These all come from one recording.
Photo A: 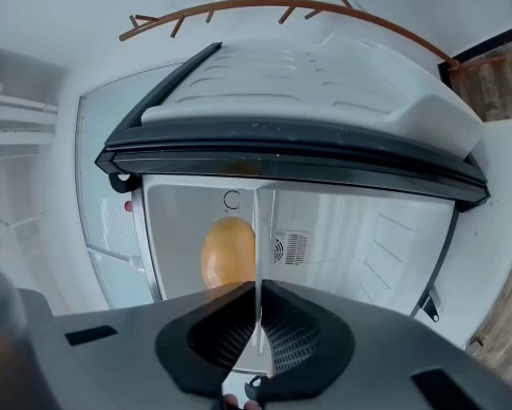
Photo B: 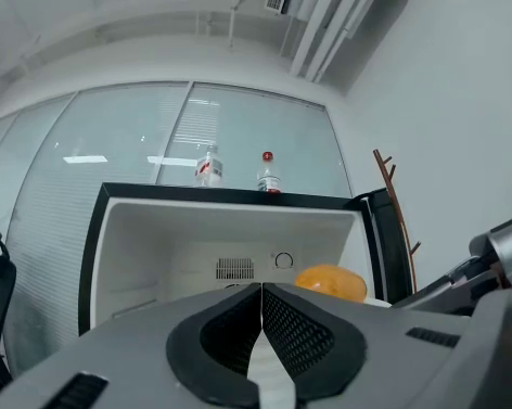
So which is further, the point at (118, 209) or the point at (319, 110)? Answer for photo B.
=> the point at (319, 110)
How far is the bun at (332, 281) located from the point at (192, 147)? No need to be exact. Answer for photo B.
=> 88 centimetres
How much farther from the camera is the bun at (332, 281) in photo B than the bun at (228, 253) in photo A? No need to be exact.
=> 3 centimetres
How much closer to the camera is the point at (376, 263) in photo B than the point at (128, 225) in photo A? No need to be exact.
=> 58 centimetres
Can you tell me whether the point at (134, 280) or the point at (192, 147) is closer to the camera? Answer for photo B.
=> the point at (134, 280)
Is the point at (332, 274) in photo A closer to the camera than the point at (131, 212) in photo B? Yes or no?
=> no
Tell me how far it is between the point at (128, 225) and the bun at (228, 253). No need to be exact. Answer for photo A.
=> 96 centimetres
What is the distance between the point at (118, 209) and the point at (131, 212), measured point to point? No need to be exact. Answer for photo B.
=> 2 centimetres
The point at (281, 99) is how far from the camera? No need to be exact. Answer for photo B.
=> 111 centimetres
